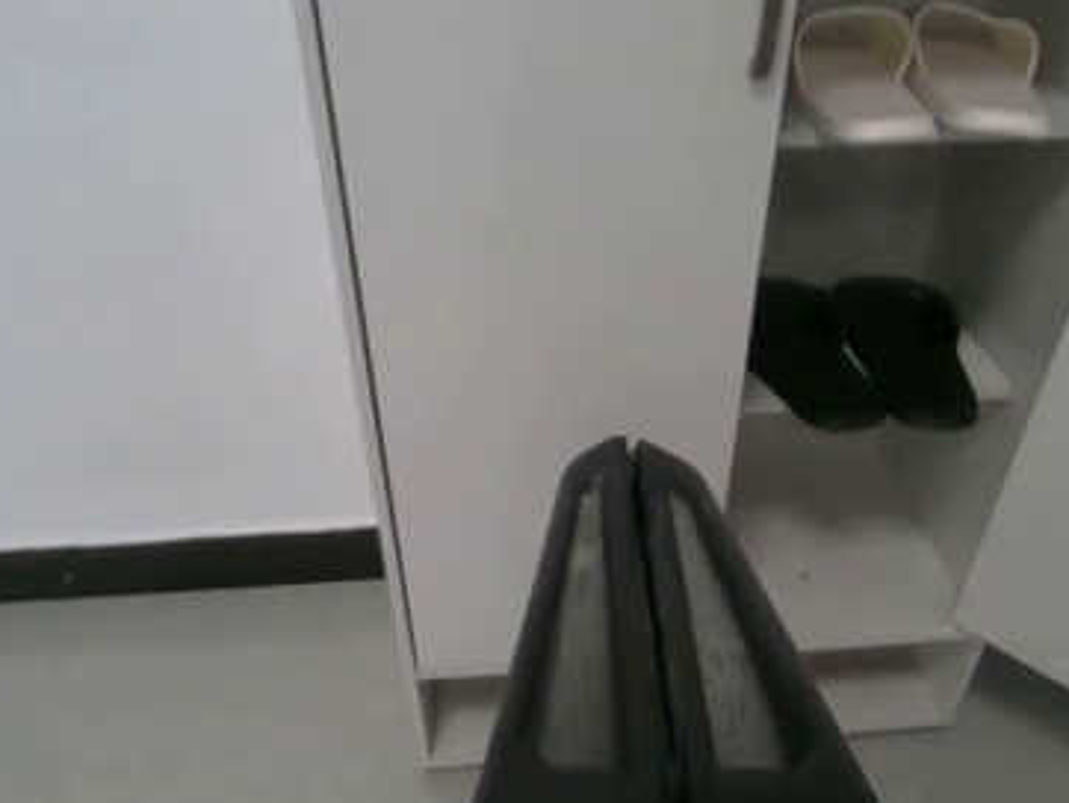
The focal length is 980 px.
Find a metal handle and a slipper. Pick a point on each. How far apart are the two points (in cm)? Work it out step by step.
Metal handle: pixel (769, 48), depth: about 45.4 cm
Slipper: pixel (978, 48), depth: about 58.3 cm
Offset across the image: about 16.7 cm
Depth offset = 58.3 - 45.4 = 12.9 cm
Total distance = sqrt(offset across the image^2 + depth offset^2) = sqrt(16.7^2 + 12.9^2) = 21.1 cm
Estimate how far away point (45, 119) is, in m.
0.67
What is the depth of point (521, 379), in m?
0.56
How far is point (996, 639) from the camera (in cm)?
73.3
